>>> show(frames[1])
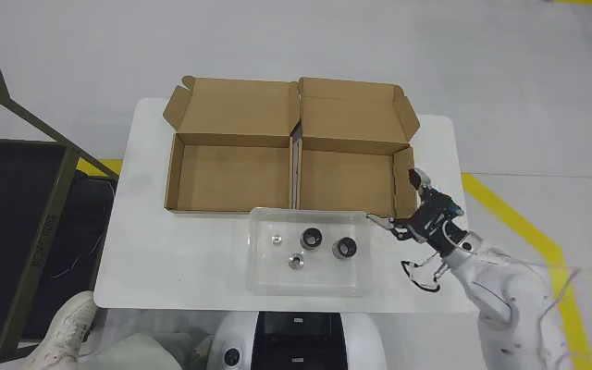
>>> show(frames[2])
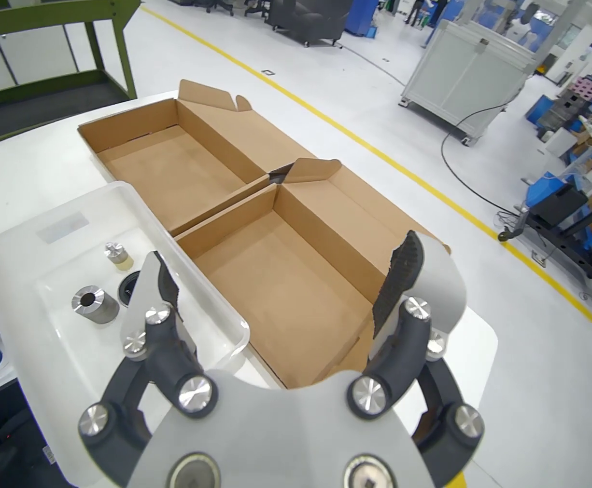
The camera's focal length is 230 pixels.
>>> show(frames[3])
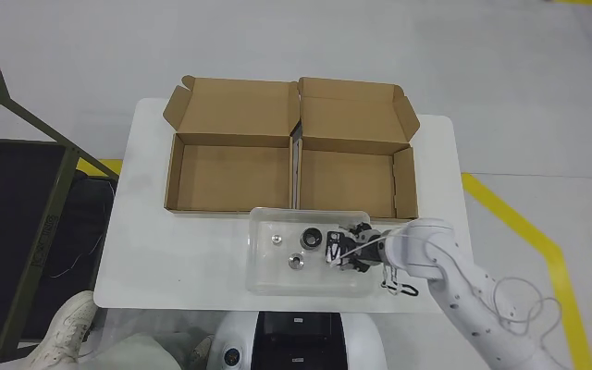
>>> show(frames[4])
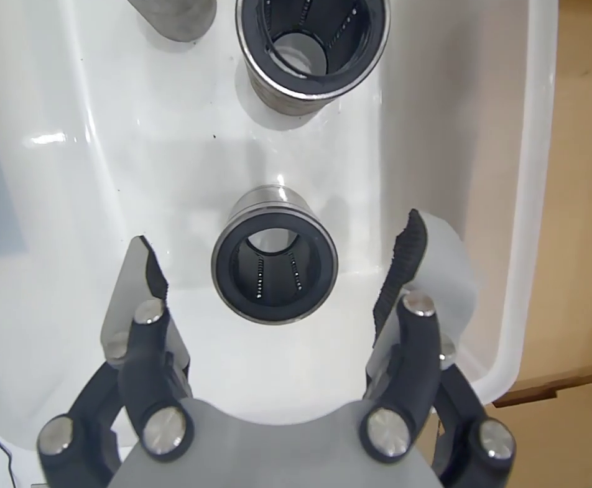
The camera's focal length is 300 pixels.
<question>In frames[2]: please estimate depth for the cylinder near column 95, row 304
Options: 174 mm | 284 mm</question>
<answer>284 mm</answer>
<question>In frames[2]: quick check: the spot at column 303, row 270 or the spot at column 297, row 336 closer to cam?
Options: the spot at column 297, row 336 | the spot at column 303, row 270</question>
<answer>the spot at column 297, row 336</answer>
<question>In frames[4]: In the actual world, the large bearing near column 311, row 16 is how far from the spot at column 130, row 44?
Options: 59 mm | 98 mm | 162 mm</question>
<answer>98 mm</answer>
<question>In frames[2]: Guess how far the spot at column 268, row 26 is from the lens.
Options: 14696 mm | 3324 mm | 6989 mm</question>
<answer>3324 mm</answer>
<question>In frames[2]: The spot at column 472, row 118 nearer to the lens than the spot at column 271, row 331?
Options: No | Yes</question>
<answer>No</answer>
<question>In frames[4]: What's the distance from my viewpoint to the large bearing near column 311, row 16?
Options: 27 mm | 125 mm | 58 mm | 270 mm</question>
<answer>125 mm</answer>
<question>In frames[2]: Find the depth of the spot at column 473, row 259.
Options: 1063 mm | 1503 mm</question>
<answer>1503 mm</answer>
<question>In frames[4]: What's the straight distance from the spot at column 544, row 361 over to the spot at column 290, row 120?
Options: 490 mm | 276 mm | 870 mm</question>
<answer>276 mm</answer>
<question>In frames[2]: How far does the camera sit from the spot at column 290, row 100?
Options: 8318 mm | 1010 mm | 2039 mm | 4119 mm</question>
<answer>2039 mm</answer>
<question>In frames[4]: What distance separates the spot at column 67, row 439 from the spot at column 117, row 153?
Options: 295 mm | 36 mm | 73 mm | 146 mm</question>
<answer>146 mm</answer>
